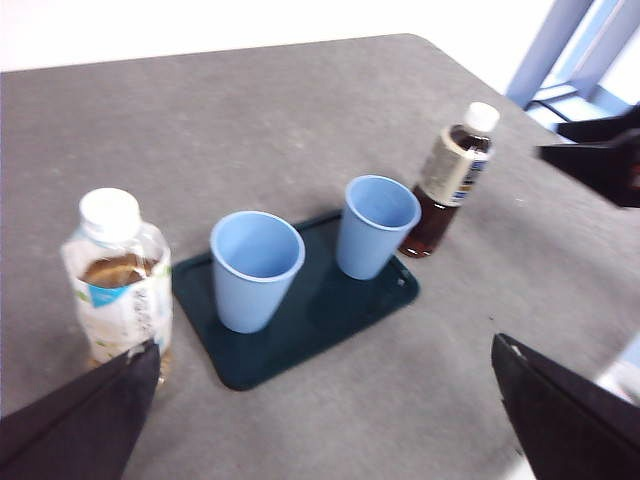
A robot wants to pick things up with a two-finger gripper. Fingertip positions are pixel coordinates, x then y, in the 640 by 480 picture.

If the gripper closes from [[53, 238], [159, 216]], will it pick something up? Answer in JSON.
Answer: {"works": true}

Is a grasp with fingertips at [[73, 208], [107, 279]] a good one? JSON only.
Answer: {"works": true}

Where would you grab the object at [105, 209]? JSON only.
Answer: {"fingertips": [[45, 267], [183, 230]]}

